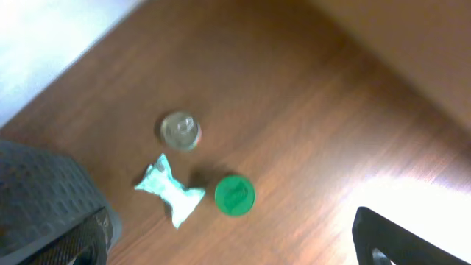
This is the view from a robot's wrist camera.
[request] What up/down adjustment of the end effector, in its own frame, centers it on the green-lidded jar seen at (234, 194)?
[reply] 7.2 inches down
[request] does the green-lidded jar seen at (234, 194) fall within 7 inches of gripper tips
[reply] no
